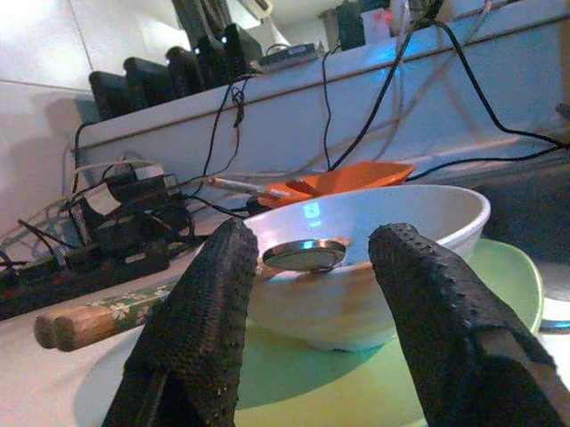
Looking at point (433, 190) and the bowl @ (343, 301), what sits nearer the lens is the bowl @ (343, 301).
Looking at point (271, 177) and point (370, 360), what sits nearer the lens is point (370, 360).
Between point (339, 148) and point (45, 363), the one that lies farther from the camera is point (339, 148).
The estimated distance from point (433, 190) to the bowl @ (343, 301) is 11.4 cm.
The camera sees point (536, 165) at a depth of 47.7 cm.
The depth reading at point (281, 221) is 24.7 cm.
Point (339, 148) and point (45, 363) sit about 48.5 cm from each other.
